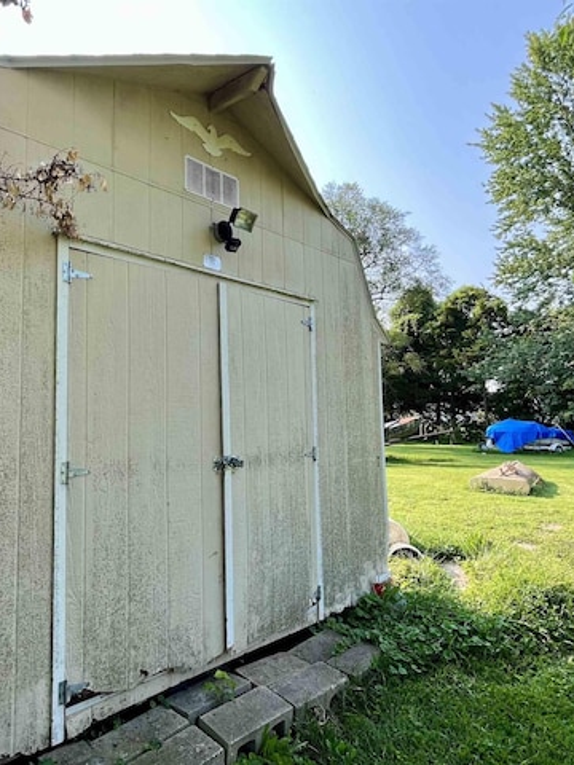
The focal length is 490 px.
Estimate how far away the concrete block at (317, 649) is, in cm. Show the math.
Edge pixels: (300, 659), (341, 636)
Real size ≈ 25.8 cm
Size in the image = √((341 − 300)² + (659 − 636)²) = 47 px
Distance = focal length × real size / size in the image = 490 × 25.8 / 47 = 269.0 cm
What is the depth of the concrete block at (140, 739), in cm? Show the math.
Edge pixels: (94, 758), (176, 713)
Real size ≈ 36.3 cm
Size in the image = √((176 − 94)² + (758 − 713)²) = 94 px
Distance = focal length × real size / size in the image = 490 × 36.3 / 94 = 189.2 cm
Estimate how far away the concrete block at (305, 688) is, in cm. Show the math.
Edge pixels: (288, 703), (343, 673)
Real size ≈ 29.1 cm
Size in the image = √((343 − 288)² + (703 − 673)²) = 63 px
Distance = focal length × real size / size in the image = 490 × 29.1 / 63 = 226.3 cm
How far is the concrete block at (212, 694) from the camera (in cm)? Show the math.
Edge pixels: (176, 712), (241, 677)
Real size ≈ 33.0 cm
Size in the image = √((241 − 176)² + (712 − 677)²) = 74 px
Distance = focal length × real size / size in the image = 490 × 33.0 / 74 = 218.5 cm
